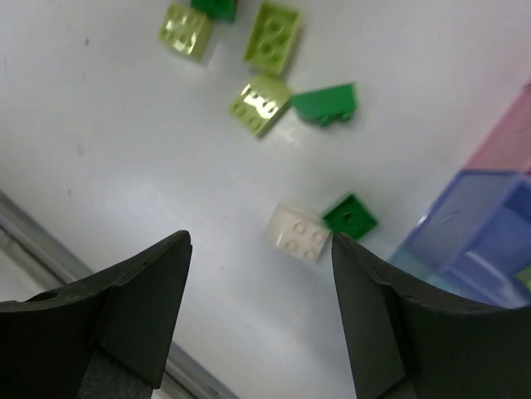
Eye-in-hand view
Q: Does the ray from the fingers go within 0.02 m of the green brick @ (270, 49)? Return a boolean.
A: true
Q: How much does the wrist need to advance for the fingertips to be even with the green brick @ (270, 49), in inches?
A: 6.5 in
